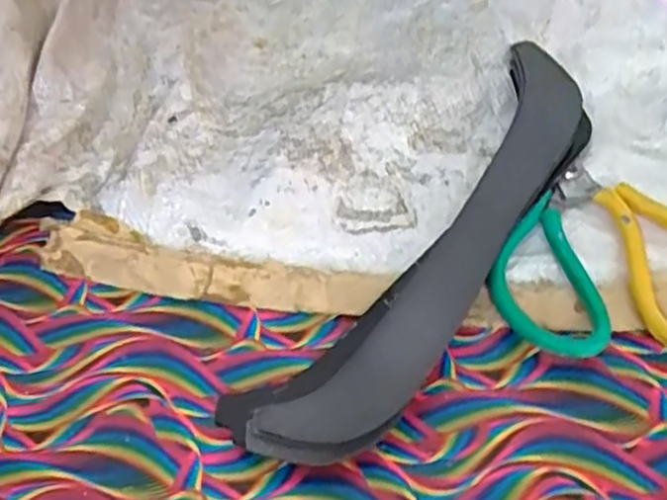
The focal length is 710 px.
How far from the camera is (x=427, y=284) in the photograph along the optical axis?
14.12 inches

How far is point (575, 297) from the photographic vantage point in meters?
0.371

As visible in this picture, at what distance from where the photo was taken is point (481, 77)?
471mm

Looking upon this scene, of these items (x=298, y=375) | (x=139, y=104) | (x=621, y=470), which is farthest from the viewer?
(x=139, y=104)

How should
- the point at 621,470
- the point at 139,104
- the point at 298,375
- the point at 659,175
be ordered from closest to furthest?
the point at 621,470 → the point at 298,375 → the point at 659,175 → the point at 139,104

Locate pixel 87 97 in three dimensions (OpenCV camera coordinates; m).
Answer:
(-0.162, -0.101, 0.470)

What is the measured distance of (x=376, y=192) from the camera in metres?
0.429

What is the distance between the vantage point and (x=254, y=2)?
22.64 inches

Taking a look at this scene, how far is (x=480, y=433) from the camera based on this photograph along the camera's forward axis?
1.064ft

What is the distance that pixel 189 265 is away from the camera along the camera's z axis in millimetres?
387

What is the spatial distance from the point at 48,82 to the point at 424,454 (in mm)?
345

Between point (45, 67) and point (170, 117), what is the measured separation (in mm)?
104

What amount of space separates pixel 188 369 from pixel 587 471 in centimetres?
19.2

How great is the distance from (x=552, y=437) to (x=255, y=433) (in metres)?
0.134

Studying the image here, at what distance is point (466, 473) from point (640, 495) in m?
0.073

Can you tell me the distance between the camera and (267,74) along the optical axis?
51.2 centimetres

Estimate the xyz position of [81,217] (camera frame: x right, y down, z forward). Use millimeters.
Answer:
(-150, -19, 425)

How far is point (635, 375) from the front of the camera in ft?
1.124

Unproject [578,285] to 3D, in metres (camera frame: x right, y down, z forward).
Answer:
(0.128, 0.018, 0.373)

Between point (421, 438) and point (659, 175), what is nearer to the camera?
point (421, 438)

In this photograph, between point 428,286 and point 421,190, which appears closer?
point 428,286

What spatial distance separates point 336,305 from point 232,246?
70 mm

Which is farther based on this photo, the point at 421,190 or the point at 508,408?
the point at 421,190
